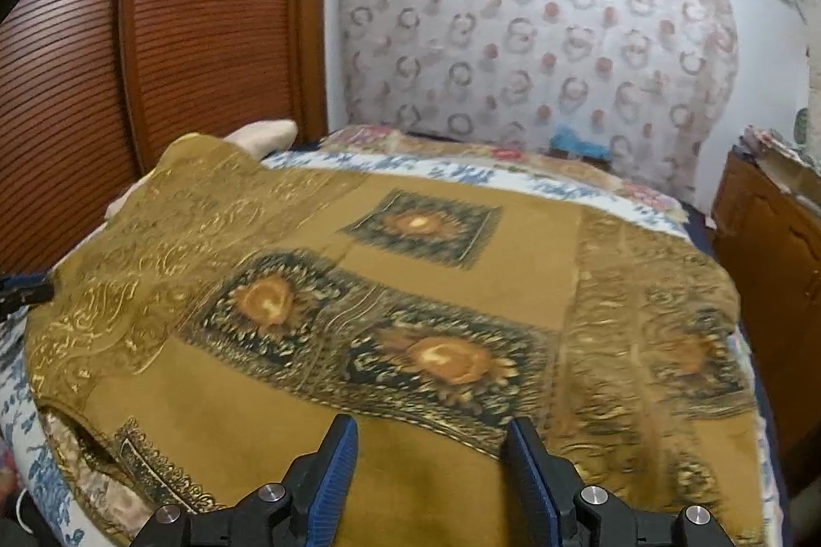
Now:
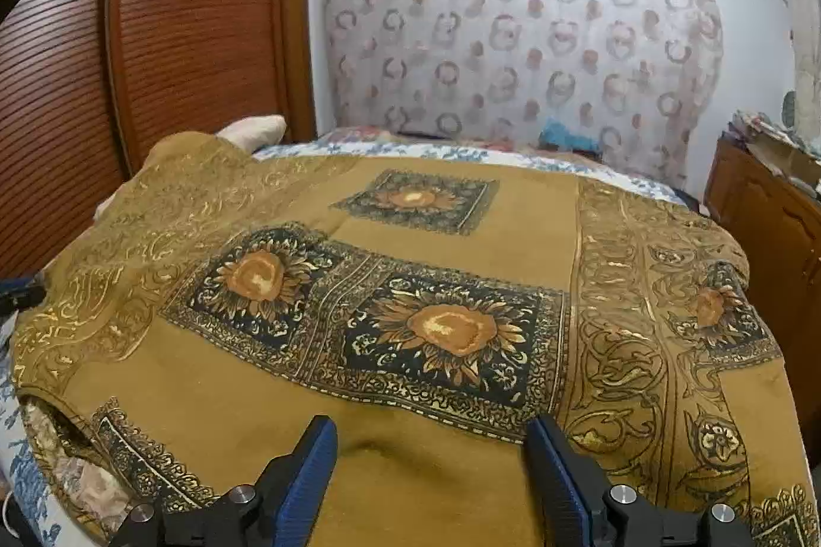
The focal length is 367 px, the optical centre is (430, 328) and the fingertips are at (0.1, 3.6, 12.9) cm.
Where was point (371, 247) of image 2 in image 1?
[376, 277]
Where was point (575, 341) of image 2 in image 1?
[563, 377]
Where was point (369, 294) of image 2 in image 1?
[373, 323]
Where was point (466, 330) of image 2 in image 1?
[462, 361]
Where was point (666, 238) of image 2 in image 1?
[661, 276]
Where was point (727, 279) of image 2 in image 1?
[714, 328]
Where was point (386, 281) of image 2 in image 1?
[389, 313]
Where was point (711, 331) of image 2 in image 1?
[691, 380]
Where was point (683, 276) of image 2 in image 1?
[672, 318]
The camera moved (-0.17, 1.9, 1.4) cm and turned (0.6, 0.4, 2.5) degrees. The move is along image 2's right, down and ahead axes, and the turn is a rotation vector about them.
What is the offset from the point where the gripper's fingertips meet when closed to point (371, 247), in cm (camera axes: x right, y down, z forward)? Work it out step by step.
In image 1: (376, 277)
Lens distortion: small
Without the rotation = (376, 277) rotated by (-0.6, -0.4, -2.5) degrees = (371, 283)
Disparity in y = 283 - 247 = 36 px
Pixels from centre = 283 - 328 = -45 px
Depth = (focal length * move down - pixels from centre * move ahead) / disparity = (367 * 1.9 - (-45) * 1.4) / 36 = (697.3 - (-63)) / 36 = 760.3 / 36 = 21.1 cm
Right of the camera ≈ -3.5 cm
Down from the camera ≈ -4.8 cm
Offset = (right, down, depth) - fingertips = (-3.5, -4.8, 21.1) - (0.1, 3.6, 12.9) = (-3.6, -8.4, 8.2) cm
Between the fingers? no
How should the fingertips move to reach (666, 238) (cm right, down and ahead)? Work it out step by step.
In image 1: (661, 276)
Lens distortion: too large to triangulate
Depth by eye ≈ 20.9 cm
Right of the camera ≈ 16.2 cm
Down from the camera ≈ -6.2 cm
Offset = (right, down, depth) - fingertips = (16.2, -6.2, 20.9) - (0.1, 3.6, 12.9) = (16.1, -9.8, 8.0) cm
Between the fingers? no
